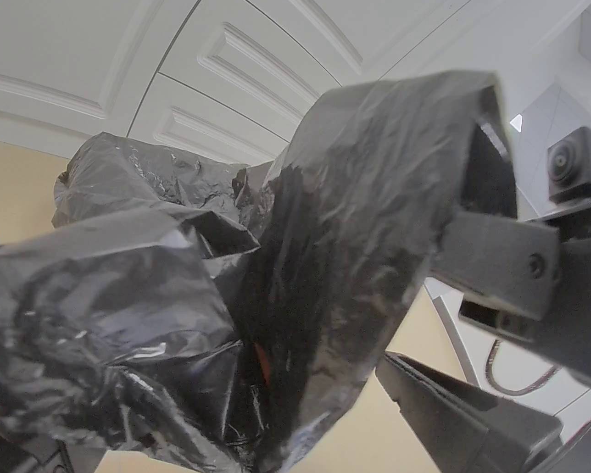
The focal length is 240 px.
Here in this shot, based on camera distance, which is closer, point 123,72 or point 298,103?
point 123,72

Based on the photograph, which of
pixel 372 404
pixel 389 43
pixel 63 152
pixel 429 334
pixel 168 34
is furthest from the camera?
pixel 429 334

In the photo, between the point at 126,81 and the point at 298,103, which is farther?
the point at 298,103

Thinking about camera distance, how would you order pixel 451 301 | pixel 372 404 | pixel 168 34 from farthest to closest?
1. pixel 451 301
2. pixel 372 404
3. pixel 168 34

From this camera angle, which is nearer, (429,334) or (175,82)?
(175,82)

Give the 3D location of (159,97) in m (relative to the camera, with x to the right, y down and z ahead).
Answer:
(-0.244, -0.260, 0.358)

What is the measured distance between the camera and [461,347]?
1.722 meters

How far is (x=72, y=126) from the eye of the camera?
0.311m

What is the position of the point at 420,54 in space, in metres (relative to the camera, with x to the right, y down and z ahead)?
(0.309, -0.429, 0.453)

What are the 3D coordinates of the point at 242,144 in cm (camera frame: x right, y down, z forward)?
(-12.0, -21.6, 52.6)

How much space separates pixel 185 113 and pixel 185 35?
0.153 metres

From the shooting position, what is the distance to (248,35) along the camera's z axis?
1.073 ft

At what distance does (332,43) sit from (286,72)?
110 mm

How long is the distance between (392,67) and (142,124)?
562 mm

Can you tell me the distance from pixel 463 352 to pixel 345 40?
232.1 centimetres

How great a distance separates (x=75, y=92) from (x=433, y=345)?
1.988m

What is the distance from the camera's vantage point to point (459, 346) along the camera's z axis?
68.33 inches

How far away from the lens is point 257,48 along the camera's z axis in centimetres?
35.3

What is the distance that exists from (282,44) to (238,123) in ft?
0.605

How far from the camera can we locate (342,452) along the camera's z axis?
461 mm

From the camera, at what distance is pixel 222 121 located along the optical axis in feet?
1.488

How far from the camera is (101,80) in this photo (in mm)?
281

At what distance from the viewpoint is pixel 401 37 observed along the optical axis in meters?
0.406
